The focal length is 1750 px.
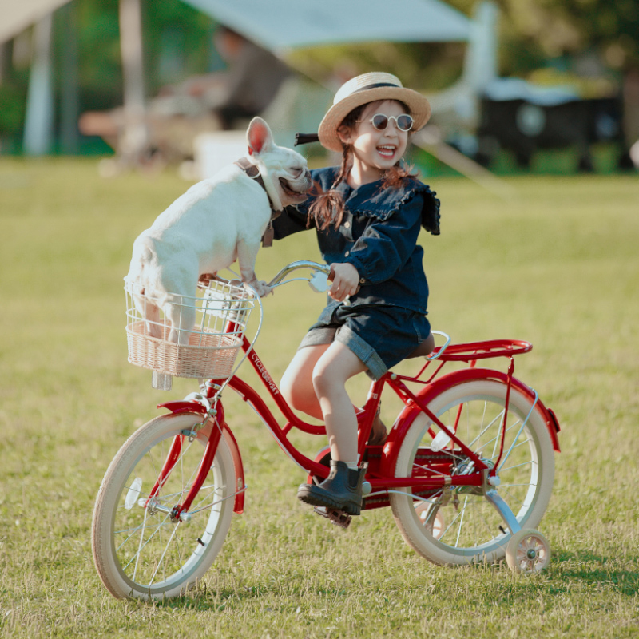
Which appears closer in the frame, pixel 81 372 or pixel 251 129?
pixel 251 129

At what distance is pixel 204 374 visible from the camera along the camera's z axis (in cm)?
568

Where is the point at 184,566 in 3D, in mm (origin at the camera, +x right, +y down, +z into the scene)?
(-504, 919, 6523)

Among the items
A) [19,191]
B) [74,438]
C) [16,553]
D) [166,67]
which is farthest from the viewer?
[166,67]

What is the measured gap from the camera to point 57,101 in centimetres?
5381

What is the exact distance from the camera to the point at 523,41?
7412 centimetres

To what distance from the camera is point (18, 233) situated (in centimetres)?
2487

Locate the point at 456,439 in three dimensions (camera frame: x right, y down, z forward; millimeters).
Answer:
(537, 471, 6875)

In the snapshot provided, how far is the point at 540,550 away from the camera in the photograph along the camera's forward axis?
272 inches

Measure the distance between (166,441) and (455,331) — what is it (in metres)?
5.71

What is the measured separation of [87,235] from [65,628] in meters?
19.2

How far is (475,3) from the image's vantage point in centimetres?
7300

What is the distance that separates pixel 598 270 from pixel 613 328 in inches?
225

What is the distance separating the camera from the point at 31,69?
183ft

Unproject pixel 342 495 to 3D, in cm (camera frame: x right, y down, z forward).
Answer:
(8, 64, 634)

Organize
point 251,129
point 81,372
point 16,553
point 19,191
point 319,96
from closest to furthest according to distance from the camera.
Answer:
point 251,129
point 16,553
point 81,372
point 19,191
point 319,96

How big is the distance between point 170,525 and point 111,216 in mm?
20324

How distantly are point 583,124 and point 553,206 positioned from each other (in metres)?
12.9

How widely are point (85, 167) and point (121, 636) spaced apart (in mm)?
36031

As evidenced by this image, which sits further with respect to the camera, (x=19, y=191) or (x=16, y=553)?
(x=19, y=191)

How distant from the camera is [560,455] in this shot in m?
9.68

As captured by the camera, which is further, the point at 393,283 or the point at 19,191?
the point at 19,191

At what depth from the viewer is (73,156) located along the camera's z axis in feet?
157
